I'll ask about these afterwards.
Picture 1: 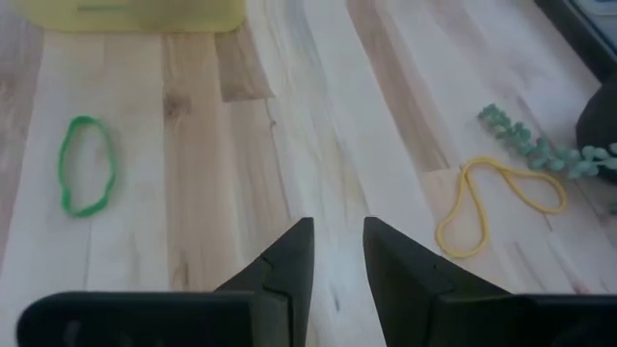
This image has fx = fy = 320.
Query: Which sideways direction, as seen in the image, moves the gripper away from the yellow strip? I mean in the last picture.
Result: left
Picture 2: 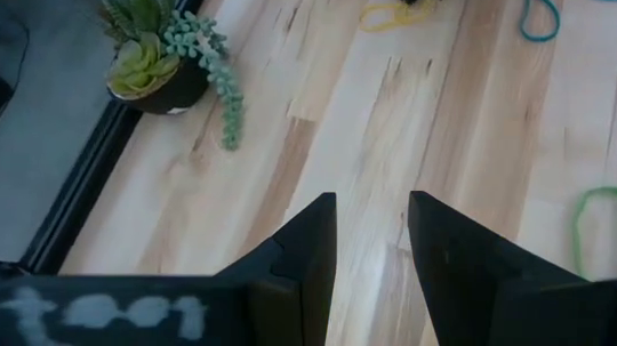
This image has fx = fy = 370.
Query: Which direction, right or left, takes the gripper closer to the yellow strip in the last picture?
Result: right
